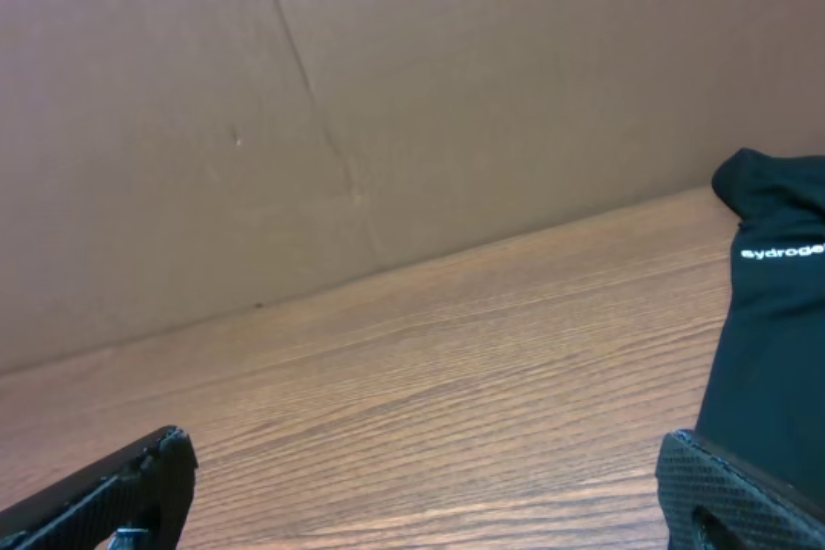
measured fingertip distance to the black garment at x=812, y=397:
295 millimetres
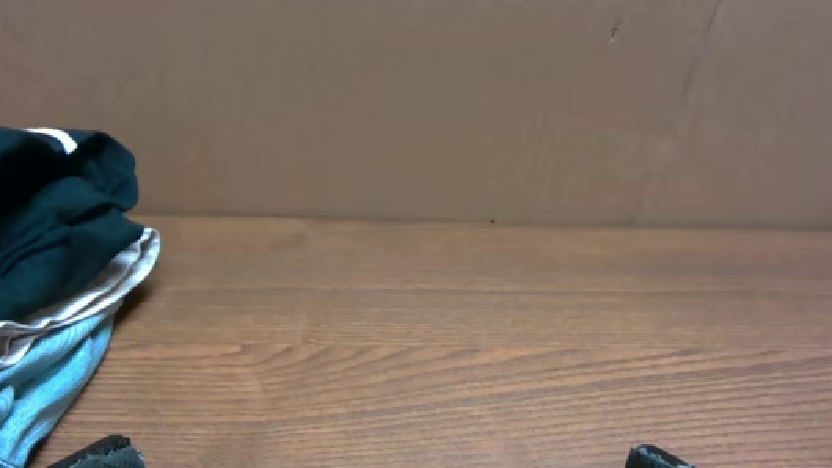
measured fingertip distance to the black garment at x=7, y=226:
323 millimetres
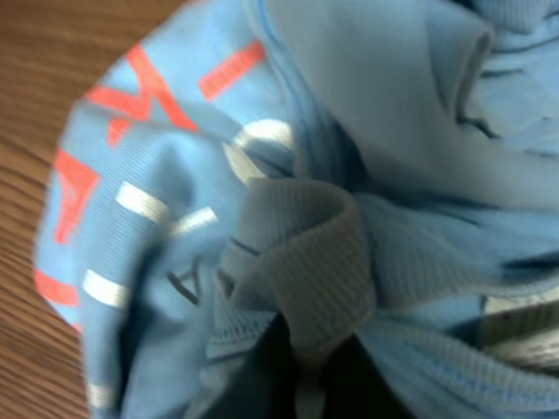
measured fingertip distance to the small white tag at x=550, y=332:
62 millimetres
